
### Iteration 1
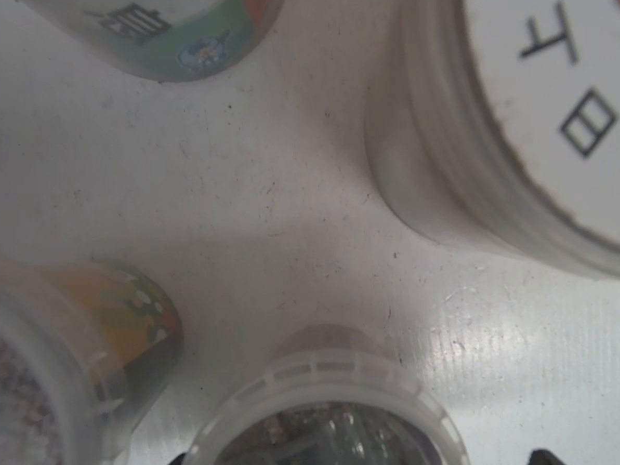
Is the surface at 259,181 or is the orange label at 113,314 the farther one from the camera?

the surface at 259,181

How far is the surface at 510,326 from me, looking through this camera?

13.2 cm


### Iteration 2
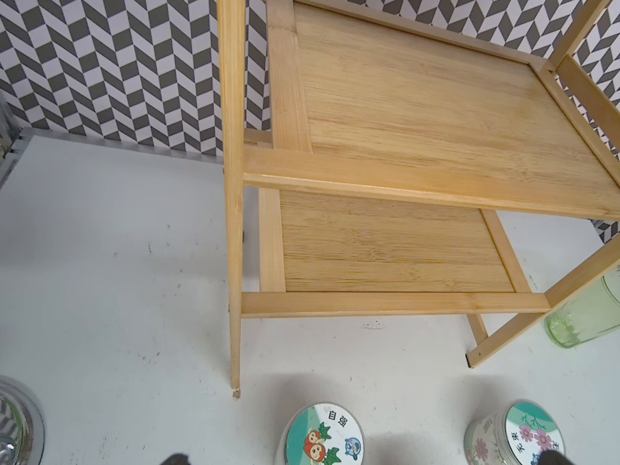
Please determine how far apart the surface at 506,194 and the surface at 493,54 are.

22.0 cm

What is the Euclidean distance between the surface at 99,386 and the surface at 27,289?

14.9 cm


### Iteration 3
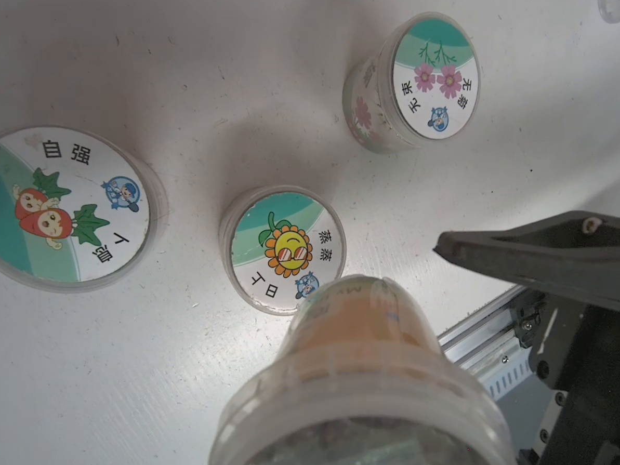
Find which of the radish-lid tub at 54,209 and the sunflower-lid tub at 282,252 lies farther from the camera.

the sunflower-lid tub

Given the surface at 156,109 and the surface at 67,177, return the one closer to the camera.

the surface at 67,177

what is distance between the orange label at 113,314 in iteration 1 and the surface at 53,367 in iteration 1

2.4 cm


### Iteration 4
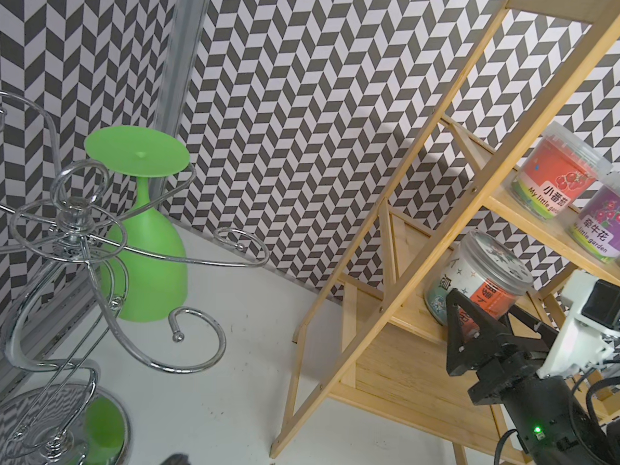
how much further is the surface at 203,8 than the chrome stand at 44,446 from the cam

17.9 cm

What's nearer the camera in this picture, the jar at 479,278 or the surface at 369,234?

the jar at 479,278

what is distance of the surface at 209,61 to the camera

62.2 cm

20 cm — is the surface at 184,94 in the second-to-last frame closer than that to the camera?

no

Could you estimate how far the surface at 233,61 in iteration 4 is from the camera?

61.5 cm

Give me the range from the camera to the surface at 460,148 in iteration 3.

37.5 cm

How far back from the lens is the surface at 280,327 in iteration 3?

33.6 cm

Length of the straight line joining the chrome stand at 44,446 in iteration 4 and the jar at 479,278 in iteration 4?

49.3 cm

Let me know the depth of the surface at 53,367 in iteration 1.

7.4 cm

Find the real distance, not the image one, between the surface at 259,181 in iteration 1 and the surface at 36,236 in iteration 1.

7.9 cm

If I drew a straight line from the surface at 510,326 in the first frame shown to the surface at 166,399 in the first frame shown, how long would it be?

13.7 cm

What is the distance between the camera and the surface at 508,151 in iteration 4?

24.3 cm

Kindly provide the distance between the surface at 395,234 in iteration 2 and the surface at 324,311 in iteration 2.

13.3 cm

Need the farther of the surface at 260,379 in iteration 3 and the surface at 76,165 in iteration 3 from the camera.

the surface at 76,165 in iteration 3

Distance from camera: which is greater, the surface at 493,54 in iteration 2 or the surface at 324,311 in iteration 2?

the surface at 493,54 in iteration 2

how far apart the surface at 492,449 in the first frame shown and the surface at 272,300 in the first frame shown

10.9 cm

